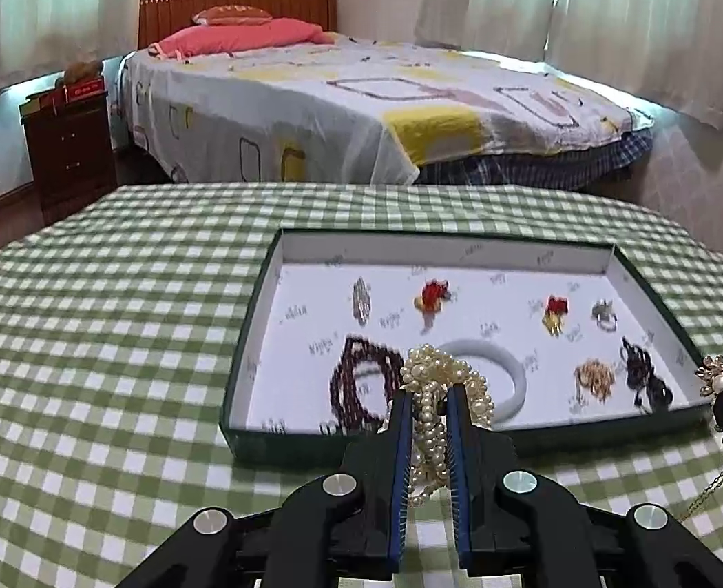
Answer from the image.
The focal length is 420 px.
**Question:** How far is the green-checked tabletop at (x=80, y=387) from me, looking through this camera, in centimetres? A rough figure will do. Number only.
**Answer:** 26

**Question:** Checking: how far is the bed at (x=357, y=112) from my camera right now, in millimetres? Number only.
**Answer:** 620

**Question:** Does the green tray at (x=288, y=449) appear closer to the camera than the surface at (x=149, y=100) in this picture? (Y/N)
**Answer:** Y.

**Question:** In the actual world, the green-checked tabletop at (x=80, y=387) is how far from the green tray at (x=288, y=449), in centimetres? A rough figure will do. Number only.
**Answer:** 18

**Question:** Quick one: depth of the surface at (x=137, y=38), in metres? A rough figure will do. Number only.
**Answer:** 1.74

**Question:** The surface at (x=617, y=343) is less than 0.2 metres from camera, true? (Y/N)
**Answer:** N.

